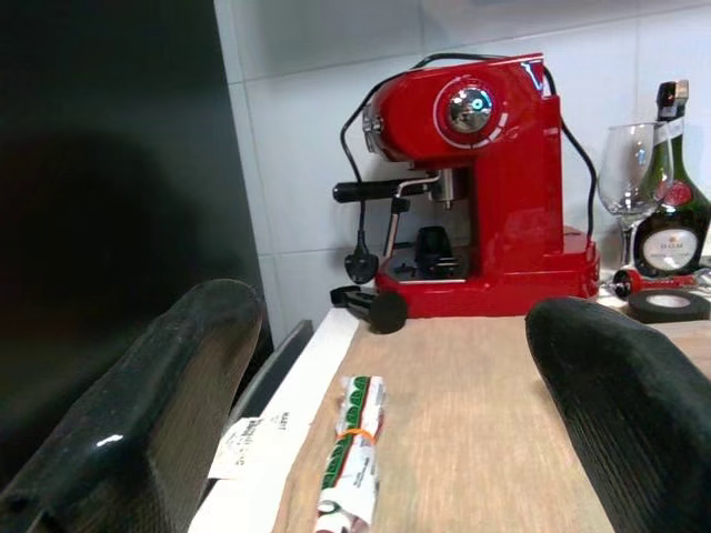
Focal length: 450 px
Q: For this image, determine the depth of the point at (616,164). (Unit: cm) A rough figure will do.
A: Approximately 53 cm
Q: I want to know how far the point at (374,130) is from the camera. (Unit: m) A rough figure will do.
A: Approximately 0.52 m
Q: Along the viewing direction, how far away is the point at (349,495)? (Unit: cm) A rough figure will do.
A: Approximately 24 cm
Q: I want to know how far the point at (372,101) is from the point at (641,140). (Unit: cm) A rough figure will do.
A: Approximately 32 cm
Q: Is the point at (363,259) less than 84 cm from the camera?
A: Yes
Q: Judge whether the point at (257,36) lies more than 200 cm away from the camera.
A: No
